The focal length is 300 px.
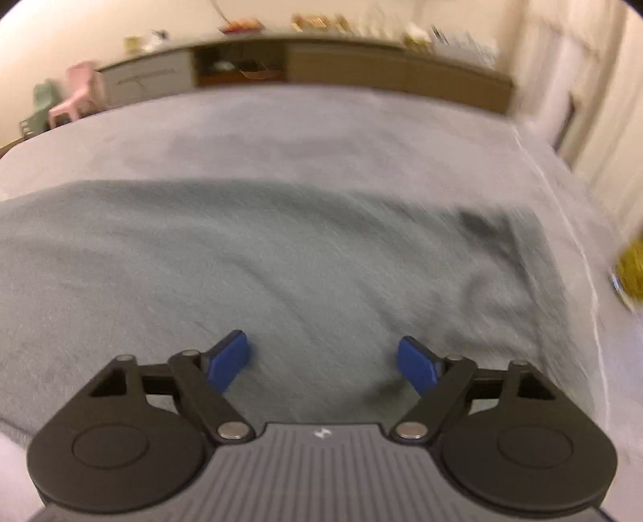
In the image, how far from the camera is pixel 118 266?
18.1 cm

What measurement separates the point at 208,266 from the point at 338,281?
8.8 cm

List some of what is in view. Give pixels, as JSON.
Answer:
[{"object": "garment", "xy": [261, 261]}]

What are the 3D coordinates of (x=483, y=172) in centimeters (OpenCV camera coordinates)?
(18.4, -11.4, 29.1)

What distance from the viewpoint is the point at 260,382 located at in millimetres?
133

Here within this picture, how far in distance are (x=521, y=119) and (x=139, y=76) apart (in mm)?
2193

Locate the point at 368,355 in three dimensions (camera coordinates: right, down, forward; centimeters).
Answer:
(2.4, 3.9, 14.1)

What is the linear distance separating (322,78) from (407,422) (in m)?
1.536

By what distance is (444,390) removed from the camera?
2.84 inches

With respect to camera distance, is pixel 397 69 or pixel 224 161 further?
pixel 397 69

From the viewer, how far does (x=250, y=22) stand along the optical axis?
1.190 meters

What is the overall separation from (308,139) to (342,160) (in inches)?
2.13

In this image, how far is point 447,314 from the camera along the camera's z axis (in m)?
0.154

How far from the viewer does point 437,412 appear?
0.063m

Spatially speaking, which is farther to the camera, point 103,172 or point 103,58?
point 103,58

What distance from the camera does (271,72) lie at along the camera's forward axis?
1.317m

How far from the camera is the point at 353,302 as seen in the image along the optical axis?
0.157 meters
